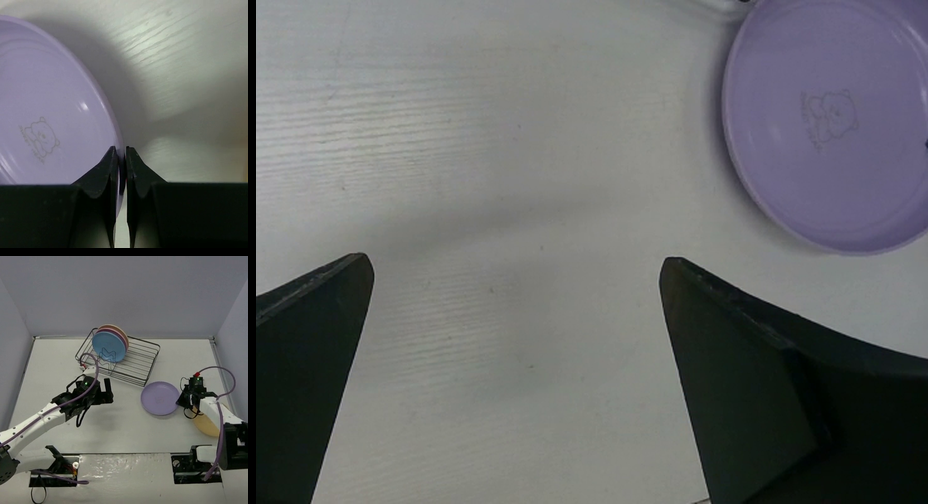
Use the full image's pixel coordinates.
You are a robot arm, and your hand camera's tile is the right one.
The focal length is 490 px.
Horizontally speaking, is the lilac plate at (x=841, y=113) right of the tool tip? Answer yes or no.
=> yes
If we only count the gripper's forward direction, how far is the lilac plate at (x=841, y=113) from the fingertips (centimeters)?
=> 20.0
